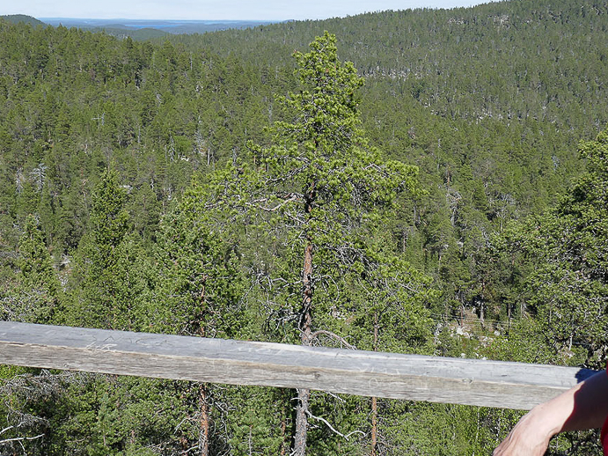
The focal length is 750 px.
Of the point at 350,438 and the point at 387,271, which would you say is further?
the point at 350,438

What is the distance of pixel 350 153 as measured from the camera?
12.9 m

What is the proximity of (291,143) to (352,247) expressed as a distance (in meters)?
2.05

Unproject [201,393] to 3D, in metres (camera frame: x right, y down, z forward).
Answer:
(-2.58, 4.19, 19.19)

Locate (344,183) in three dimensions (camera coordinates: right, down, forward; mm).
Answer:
(700, -758, 12739)

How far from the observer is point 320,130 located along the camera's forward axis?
42.4 ft

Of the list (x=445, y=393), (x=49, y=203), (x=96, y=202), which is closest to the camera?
(x=445, y=393)

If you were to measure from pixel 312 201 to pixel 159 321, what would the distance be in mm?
7198

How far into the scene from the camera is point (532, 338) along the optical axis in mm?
32195

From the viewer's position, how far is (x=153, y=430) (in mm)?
22431

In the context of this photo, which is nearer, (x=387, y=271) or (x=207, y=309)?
(x=387, y=271)

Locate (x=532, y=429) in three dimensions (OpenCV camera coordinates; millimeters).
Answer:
(506, 445, 1609)

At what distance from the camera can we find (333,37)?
13453 mm

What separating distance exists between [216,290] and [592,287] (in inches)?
344

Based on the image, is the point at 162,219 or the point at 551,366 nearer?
the point at 551,366

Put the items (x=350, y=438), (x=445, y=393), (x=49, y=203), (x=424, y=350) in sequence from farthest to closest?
(x=49, y=203) → (x=424, y=350) → (x=350, y=438) → (x=445, y=393)

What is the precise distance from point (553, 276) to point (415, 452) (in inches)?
218

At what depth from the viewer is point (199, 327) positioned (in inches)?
724

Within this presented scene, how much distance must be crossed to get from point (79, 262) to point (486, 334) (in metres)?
33.2

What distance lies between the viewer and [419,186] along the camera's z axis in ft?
45.9

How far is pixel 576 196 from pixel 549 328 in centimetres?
411

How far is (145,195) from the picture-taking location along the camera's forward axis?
237ft

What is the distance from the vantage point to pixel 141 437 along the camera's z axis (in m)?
23.5
